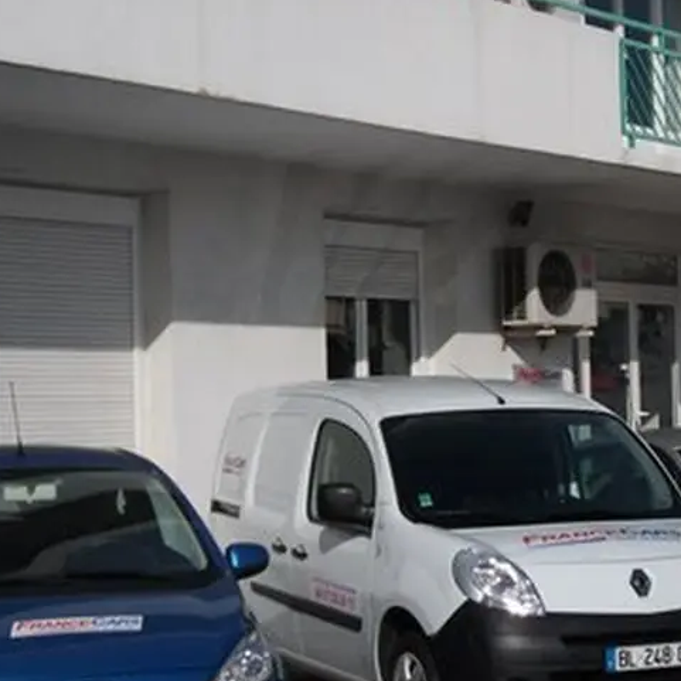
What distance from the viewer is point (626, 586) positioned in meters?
7.75

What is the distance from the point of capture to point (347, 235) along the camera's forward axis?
47.9 ft

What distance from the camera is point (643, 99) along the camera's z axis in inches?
587

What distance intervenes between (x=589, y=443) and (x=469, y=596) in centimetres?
181

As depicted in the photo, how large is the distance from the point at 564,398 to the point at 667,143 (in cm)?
586

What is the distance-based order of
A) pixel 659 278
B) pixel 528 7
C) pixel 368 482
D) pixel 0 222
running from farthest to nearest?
pixel 659 278, pixel 528 7, pixel 0 222, pixel 368 482

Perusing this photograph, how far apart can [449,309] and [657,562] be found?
24.8 ft

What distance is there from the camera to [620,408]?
58.3 ft

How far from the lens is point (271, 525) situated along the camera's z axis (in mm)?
9755

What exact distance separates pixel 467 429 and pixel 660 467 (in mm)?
1087

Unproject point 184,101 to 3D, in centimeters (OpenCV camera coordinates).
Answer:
(-101, -155, 1110)

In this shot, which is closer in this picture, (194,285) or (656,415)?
(194,285)

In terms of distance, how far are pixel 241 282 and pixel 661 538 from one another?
234 inches

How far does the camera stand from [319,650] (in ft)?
29.9

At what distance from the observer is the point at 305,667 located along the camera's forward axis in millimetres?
9423

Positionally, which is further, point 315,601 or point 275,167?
point 275,167

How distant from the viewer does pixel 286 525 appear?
9528mm

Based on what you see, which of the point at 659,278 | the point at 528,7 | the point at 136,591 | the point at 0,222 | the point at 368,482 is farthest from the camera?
the point at 659,278

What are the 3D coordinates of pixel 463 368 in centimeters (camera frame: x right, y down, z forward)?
(112, 26, 1543)

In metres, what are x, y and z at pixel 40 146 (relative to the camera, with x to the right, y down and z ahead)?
(-2.12, -1.37, 12.20)

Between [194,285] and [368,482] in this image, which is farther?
[194,285]

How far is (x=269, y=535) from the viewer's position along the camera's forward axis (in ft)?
32.0

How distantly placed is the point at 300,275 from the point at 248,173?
39.5 inches
